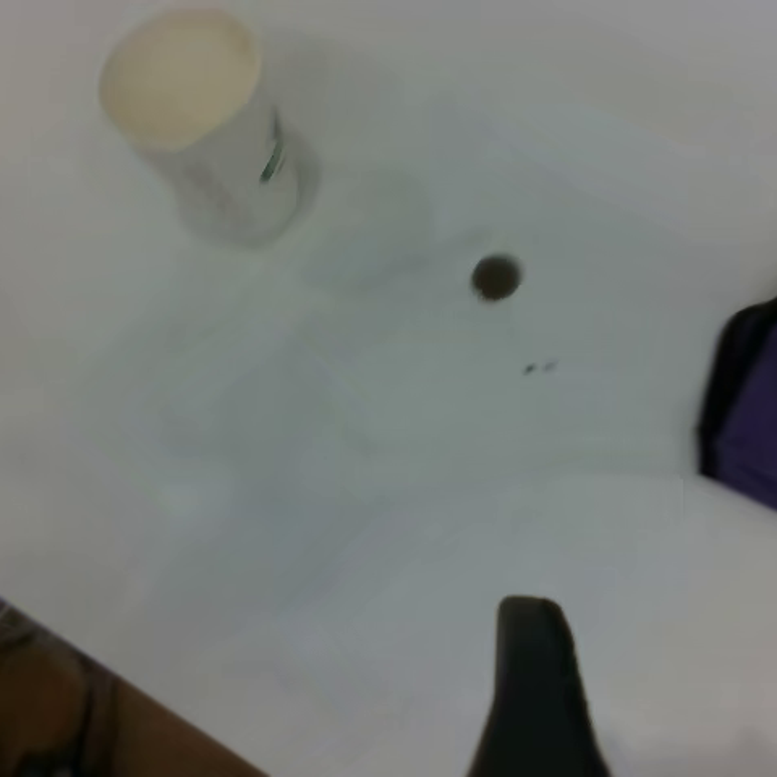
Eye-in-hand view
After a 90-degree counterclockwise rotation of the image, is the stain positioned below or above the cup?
above
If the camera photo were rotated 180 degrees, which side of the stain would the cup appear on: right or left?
right
